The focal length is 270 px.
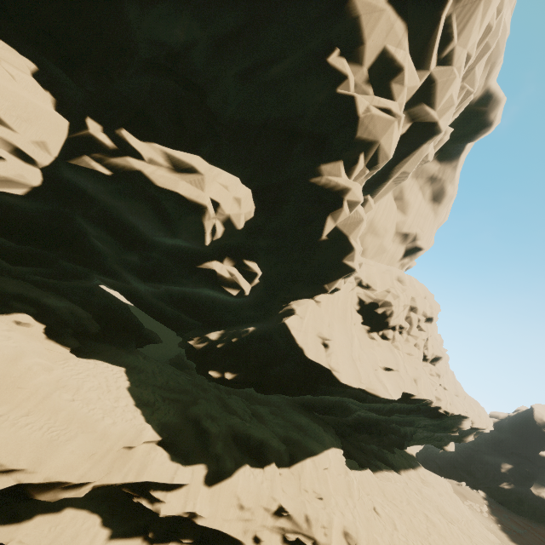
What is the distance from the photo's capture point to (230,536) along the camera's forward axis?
10617 mm

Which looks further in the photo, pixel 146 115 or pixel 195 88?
pixel 195 88

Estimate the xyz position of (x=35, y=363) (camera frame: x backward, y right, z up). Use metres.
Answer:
(-10.27, -8.94, -3.42)

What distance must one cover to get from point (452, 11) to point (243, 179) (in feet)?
42.6

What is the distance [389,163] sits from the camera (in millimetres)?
17328

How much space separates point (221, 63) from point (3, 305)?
1448cm

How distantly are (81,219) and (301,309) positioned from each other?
466 inches

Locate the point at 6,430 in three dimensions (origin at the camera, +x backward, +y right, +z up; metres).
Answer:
(-8.30, -8.10, -4.81)

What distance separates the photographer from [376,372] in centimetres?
1380

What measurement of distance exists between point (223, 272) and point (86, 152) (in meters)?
7.40

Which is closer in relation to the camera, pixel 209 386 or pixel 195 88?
pixel 195 88

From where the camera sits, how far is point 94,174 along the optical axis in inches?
422

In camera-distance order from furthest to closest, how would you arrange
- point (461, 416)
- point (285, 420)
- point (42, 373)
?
point (461, 416)
point (285, 420)
point (42, 373)

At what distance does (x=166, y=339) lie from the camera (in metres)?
73.5

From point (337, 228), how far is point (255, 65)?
28.6ft

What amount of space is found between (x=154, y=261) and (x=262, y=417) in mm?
11615

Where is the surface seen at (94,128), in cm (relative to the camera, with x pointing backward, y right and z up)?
(-1083, -709, 574)

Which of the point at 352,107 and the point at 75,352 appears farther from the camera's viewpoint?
the point at 75,352

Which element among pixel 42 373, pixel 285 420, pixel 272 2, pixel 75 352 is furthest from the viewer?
pixel 285 420

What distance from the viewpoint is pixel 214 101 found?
13695 millimetres

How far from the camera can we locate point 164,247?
13.9 meters

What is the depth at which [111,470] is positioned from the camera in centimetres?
928

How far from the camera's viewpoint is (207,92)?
13430 millimetres
